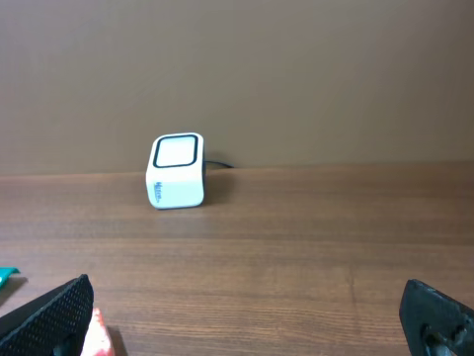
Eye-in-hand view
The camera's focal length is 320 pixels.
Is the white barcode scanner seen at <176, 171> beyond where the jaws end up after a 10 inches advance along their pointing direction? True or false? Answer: True
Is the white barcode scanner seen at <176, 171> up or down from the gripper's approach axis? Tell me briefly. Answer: It's down in the gripper's frame.
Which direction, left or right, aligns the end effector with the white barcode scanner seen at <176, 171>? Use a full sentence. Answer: The white barcode scanner seen at <176, 171> lies to the gripper's left.
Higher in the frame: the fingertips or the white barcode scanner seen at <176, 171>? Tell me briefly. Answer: The white barcode scanner seen at <176, 171> is higher in the frame.
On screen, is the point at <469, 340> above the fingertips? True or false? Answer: False.
